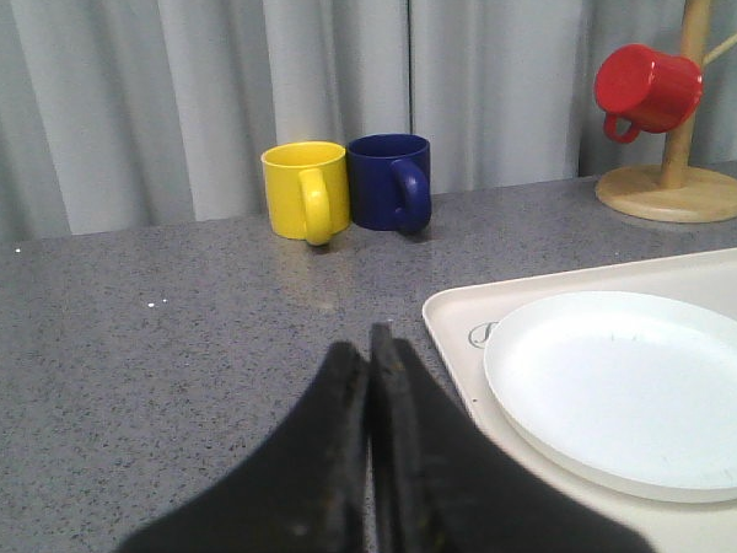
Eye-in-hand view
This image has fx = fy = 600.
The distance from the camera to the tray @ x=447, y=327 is 46.1 cm.
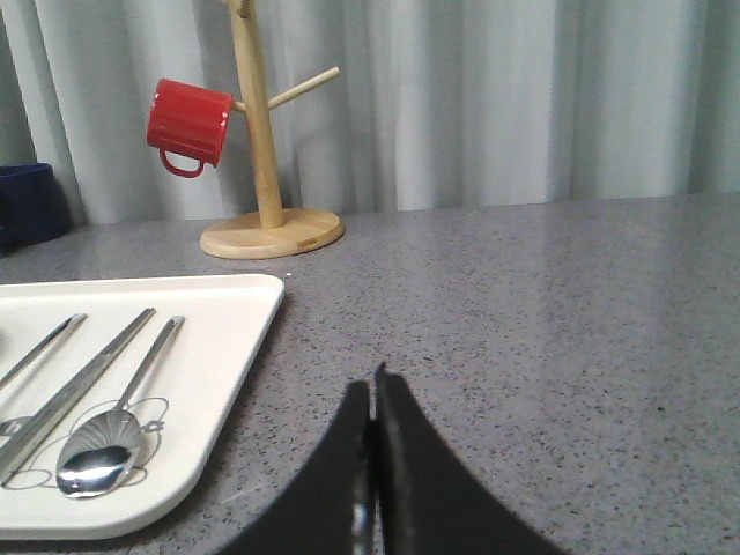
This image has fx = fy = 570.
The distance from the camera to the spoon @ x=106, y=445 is 27.2 cm.
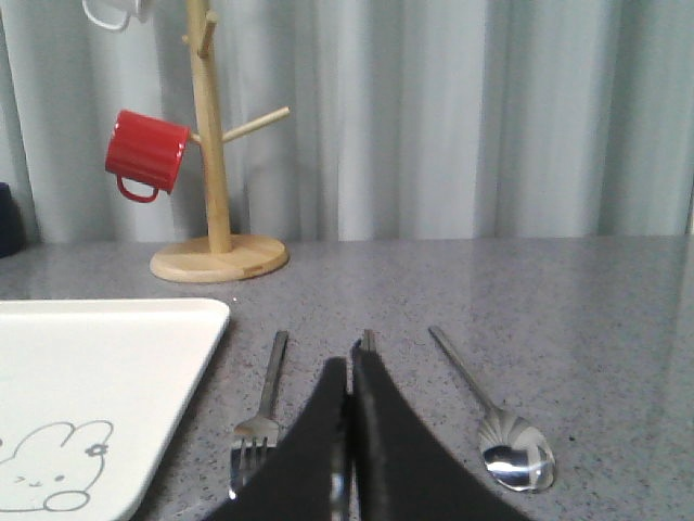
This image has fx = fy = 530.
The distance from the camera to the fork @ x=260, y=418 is 29.1 cm.
